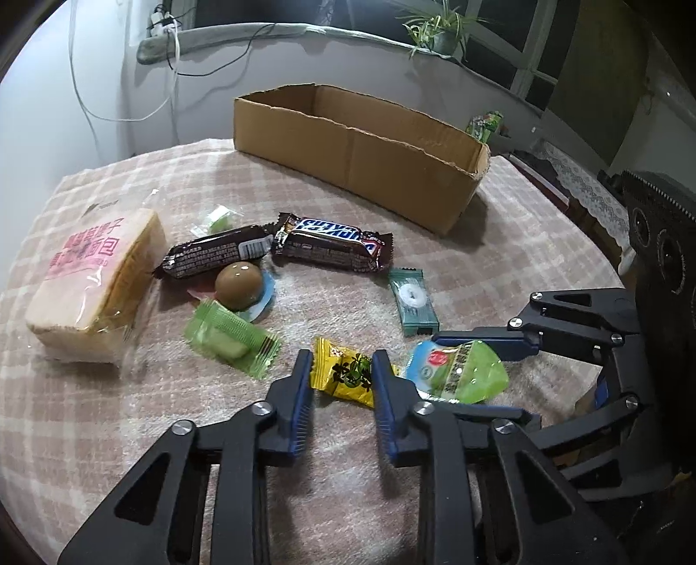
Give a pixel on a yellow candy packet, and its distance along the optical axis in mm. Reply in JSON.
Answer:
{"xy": [348, 377], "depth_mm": 115}

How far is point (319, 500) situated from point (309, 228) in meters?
0.151

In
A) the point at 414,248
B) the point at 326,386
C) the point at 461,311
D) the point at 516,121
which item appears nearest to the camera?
the point at 326,386

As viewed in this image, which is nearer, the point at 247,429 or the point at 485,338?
the point at 247,429

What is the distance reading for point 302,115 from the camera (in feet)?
0.624

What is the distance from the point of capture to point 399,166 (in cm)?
18.9

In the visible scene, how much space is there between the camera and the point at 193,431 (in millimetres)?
62

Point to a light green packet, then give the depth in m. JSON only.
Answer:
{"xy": [231, 340], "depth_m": 0.119}

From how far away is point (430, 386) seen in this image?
11.4 centimetres

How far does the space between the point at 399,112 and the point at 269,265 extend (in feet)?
0.939

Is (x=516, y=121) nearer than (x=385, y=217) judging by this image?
No

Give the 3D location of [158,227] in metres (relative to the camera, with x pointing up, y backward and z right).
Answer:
(0.040, -0.142, -0.120)

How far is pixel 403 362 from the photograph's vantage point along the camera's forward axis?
0.449 ft

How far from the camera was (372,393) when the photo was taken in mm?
115

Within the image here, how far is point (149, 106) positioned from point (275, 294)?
0.713 m

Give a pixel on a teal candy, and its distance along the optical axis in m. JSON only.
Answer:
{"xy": [412, 300], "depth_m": 0.158}

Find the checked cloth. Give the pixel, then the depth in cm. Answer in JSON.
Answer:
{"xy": [500, 243], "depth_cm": 23.5}

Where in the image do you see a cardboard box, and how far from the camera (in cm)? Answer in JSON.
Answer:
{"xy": [361, 161], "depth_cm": 20.1}

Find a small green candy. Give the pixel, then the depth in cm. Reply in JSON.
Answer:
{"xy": [219, 223], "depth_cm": 17.2}

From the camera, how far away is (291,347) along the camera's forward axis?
0.131m

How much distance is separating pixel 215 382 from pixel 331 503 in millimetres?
77

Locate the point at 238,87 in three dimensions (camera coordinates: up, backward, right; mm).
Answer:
(516, -502, -268)

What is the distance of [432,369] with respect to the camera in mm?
119
